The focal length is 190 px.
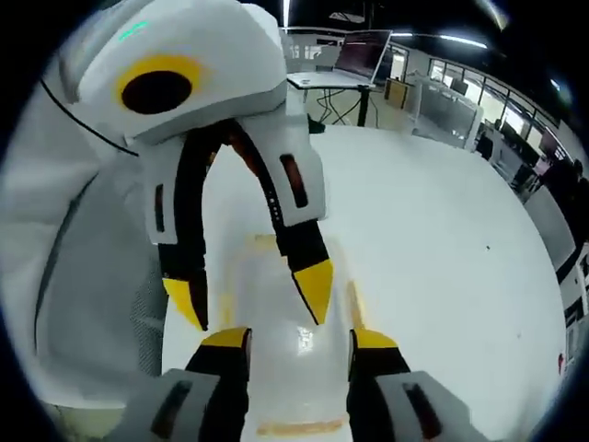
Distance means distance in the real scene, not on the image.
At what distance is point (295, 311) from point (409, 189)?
0.34 metres

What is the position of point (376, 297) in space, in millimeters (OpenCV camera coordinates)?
(104, 82, 223)

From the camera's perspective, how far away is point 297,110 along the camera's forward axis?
0.08m

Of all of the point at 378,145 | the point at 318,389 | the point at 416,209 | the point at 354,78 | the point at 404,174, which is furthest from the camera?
the point at 354,78

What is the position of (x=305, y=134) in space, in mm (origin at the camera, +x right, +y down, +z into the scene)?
(4, -46, 81)

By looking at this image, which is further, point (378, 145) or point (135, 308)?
point (378, 145)

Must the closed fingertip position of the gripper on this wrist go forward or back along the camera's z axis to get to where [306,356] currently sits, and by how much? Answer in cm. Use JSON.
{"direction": "forward", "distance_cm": 5.5}

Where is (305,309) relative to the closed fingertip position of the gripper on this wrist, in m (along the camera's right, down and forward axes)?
(0.000, 0.035, 0.090)

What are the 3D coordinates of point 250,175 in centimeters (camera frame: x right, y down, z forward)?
(-9.2, -11.9, 37.8)

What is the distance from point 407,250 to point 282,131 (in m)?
0.27

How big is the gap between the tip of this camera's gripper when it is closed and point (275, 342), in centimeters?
10.0

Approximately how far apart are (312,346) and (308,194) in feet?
0.58

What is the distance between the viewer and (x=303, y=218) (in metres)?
0.09

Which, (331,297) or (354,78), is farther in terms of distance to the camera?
(354,78)

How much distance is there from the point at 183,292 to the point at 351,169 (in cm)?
38.5

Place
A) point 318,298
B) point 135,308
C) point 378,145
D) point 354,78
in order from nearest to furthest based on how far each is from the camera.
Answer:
point 318,298 → point 135,308 → point 378,145 → point 354,78

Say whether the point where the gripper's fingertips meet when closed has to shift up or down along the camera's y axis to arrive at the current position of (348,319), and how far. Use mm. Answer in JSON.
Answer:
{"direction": "down", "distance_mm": 47}

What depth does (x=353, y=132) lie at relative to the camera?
0.53 m

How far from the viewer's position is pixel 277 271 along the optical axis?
0.816 feet

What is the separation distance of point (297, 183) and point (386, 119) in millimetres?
3344

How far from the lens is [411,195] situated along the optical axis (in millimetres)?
343

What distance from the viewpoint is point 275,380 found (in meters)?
0.17

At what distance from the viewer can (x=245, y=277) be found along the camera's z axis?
9.57 inches

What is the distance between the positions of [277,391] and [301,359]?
0.156ft

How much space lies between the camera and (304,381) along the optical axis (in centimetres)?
16.5

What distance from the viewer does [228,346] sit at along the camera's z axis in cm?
7.6

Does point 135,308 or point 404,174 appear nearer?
point 135,308
